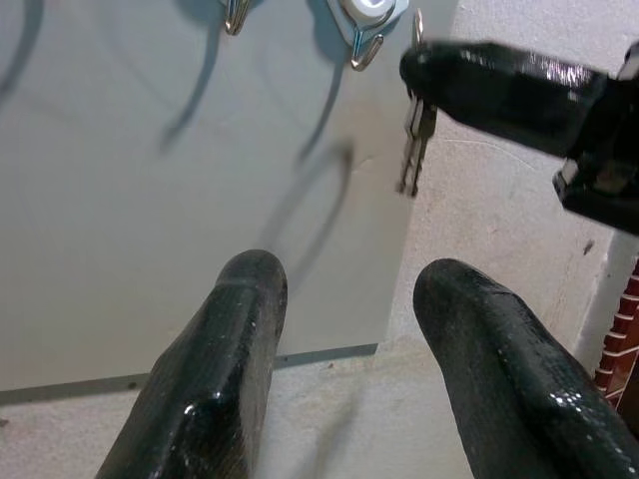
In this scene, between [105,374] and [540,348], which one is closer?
[540,348]

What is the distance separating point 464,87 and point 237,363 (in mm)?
128

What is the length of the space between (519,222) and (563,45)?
0.126 m

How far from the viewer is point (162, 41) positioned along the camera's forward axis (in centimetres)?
16.5

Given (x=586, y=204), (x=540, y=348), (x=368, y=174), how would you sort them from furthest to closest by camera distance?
1. (x=368, y=174)
2. (x=586, y=204)
3. (x=540, y=348)

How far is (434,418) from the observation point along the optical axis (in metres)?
0.339

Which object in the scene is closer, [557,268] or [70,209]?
[70,209]

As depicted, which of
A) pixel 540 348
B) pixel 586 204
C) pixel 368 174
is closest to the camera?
pixel 540 348

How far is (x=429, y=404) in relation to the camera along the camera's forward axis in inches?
13.04

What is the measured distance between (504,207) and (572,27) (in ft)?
0.421

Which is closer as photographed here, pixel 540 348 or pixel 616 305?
pixel 540 348

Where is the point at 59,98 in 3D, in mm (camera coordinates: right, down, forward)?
(-101, -54, 154)

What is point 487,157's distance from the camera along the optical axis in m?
0.278

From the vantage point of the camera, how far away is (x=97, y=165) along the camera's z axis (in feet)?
0.547

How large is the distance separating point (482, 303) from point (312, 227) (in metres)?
0.155

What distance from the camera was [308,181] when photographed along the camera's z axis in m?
0.215

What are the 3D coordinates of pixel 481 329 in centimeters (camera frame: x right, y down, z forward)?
(2.8, 1.6, 7.1)

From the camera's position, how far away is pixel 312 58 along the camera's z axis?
195mm

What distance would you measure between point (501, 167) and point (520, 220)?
0.054m

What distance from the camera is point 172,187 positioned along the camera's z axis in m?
0.183

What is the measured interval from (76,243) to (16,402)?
0.083 m

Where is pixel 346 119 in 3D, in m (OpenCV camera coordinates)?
(0.013, -0.063, 0.214)

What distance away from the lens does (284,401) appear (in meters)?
0.258
